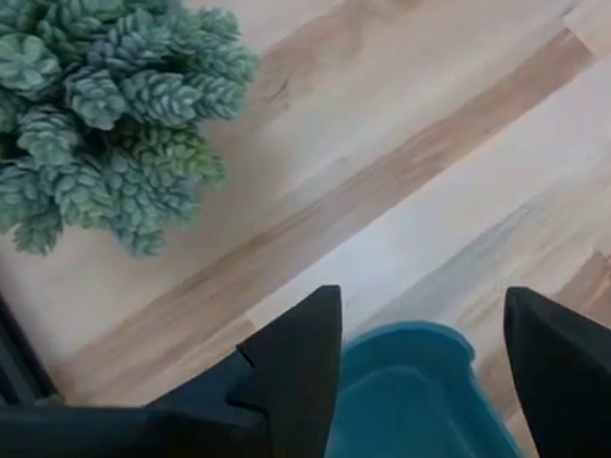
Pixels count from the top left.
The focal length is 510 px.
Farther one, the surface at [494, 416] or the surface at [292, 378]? surface at [494, 416]
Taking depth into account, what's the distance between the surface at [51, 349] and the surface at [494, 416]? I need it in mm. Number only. 241
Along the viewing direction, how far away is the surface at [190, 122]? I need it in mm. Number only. 224
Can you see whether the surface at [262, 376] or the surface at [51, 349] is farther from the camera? surface at [51, 349]
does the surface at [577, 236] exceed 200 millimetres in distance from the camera yes
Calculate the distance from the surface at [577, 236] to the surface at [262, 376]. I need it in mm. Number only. 270
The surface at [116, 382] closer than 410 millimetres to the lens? yes
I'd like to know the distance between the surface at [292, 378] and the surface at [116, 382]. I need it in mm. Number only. 254
